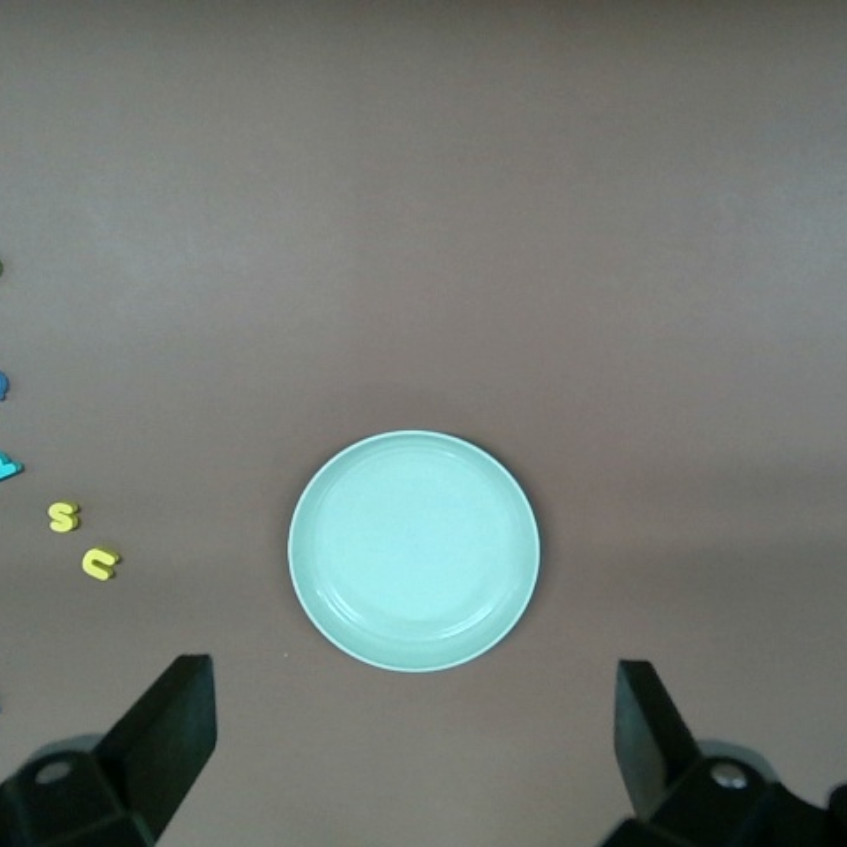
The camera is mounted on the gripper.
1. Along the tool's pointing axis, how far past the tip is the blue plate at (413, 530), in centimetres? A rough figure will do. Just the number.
39
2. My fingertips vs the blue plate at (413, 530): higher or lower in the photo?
lower
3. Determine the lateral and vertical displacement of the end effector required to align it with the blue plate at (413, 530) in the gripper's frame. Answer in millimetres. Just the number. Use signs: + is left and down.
+29, +70
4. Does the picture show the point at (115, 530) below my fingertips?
no
